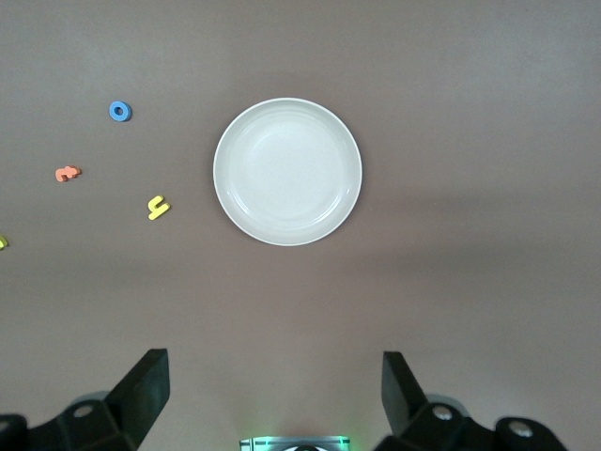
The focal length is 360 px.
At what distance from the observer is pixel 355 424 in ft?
2.091

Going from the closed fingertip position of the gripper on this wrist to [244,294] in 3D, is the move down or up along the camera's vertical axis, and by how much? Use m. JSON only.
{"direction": "down", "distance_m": 0.045}

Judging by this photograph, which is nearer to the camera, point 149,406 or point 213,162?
point 149,406

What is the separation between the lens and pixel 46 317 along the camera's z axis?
57.1 centimetres

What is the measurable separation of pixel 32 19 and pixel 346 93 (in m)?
0.405

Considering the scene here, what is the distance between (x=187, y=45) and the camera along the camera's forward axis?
46.0 cm

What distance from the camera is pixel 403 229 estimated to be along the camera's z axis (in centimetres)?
53.4

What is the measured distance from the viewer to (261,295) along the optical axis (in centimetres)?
56.3

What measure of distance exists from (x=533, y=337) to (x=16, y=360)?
0.850 meters

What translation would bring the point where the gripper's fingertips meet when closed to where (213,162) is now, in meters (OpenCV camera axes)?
(-0.107, -0.145, 0.314)

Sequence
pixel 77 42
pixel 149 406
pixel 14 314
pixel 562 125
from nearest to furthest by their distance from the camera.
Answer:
pixel 149 406, pixel 77 42, pixel 562 125, pixel 14 314

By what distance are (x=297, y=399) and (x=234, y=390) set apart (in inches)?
4.28

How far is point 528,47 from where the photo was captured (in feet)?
1.525

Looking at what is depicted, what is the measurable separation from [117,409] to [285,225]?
41.6 cm

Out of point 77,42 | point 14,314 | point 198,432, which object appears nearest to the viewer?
point 77,42

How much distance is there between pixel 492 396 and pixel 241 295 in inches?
18.32

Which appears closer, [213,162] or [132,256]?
[213,162]

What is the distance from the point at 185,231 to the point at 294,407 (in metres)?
0.356

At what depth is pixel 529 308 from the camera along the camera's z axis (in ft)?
1.878

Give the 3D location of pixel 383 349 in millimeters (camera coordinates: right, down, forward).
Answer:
(132, 201, 593)

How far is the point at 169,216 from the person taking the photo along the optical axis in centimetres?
52.5

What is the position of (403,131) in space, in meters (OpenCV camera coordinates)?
(0.137, -0.130, 0.493)

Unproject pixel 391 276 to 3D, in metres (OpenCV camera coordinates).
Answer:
(0.135, 0.076, 0.555)

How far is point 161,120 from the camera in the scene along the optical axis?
1.596ft

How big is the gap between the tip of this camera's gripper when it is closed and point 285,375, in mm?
482

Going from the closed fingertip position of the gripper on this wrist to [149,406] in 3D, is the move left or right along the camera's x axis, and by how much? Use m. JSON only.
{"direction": "left", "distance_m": 0.045}

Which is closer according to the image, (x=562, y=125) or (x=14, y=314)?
(x=562, y=125)
